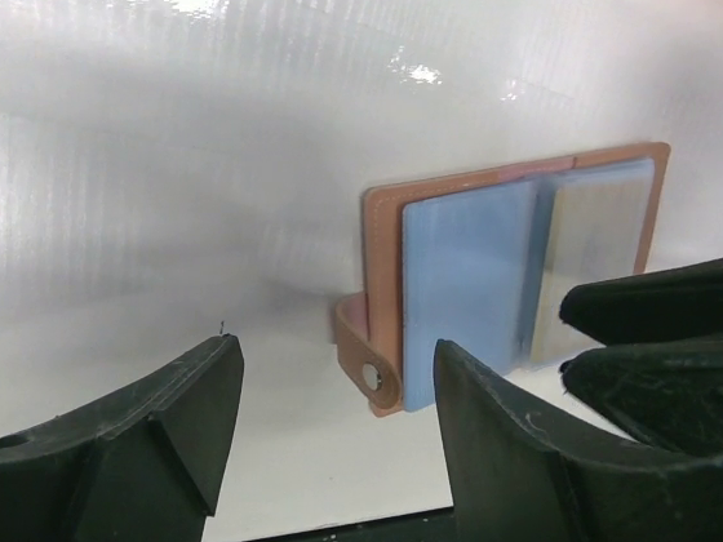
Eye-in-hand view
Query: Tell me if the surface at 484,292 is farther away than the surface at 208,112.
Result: yes
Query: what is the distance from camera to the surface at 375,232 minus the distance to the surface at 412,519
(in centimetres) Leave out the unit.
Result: -7.8
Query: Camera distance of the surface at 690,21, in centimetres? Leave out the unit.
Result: 22.7
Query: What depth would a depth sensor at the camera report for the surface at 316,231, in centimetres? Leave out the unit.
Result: 18.5
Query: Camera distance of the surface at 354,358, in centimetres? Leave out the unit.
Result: 19.5
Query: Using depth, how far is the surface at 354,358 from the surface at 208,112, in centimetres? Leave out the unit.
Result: 10.1
